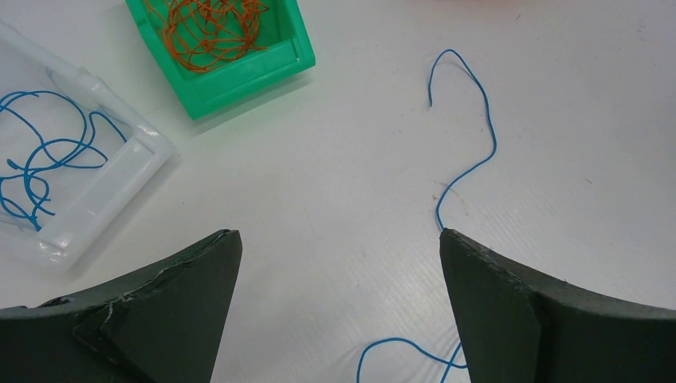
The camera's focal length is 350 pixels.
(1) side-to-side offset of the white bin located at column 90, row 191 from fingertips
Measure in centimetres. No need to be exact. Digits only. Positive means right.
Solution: -18
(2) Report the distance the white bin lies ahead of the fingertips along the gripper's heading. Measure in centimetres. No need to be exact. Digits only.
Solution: 8
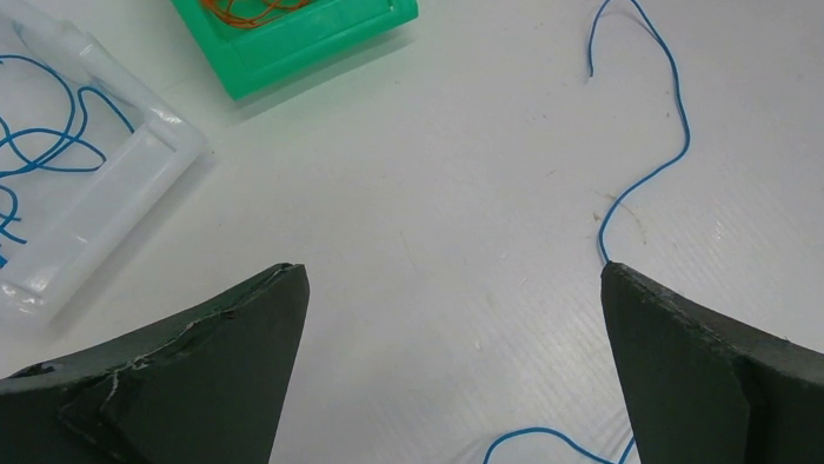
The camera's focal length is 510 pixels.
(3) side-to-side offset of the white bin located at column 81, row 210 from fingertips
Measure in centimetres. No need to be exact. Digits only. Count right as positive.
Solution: -18
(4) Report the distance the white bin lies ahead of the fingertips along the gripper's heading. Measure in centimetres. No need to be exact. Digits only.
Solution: 7
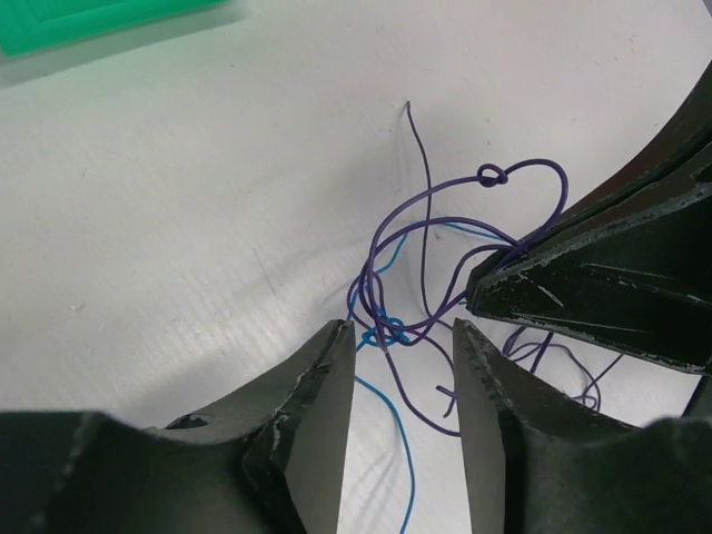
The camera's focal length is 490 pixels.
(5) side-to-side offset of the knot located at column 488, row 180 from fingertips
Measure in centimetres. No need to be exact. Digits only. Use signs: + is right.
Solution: 5
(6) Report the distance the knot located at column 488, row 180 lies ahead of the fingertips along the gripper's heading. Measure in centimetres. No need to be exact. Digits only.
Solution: 17
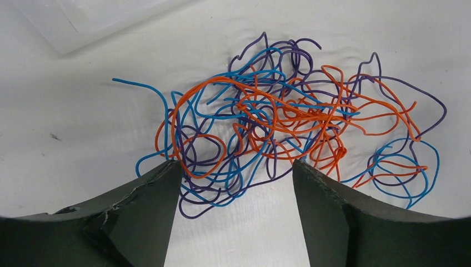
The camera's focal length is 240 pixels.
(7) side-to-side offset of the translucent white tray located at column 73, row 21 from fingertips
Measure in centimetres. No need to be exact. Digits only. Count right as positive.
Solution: -11
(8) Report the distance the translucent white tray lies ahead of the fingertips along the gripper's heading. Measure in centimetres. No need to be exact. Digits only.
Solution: 9
